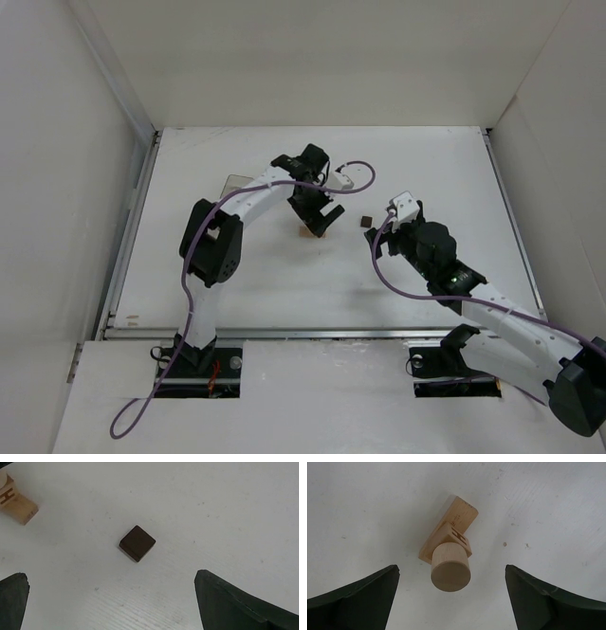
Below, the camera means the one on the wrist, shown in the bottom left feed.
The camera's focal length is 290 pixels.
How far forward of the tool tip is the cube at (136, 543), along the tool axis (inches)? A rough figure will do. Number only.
5
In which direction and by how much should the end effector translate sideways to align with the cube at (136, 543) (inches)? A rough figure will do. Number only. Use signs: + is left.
-1
